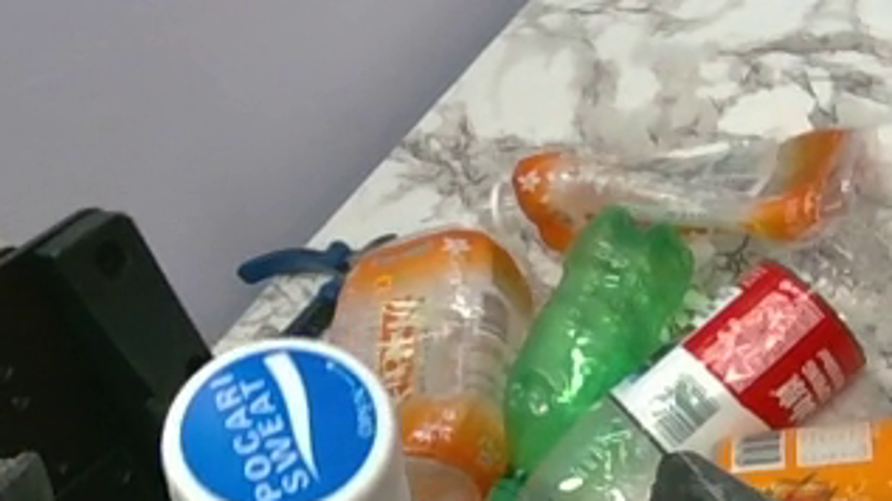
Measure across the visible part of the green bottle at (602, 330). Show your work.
Actual size ≈ 12.9 cm
Opposite edges: (533, 469), (654, 227)
Size in the image = √((654 − 533)² + (469 − 227)²) = 271 px
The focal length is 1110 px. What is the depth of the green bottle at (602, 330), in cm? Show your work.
Distance from the camera = focal length × actual size / size in the image = 1110 × 12.9 / 271 = 52.8 cm
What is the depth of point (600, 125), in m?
0.687
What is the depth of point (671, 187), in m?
0.541
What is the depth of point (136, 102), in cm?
75.0
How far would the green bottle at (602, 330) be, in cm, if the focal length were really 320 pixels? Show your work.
Distance from the camera = focal length × actual size / size in the image = 320 × 12.9 / 271 = 15.2 cm
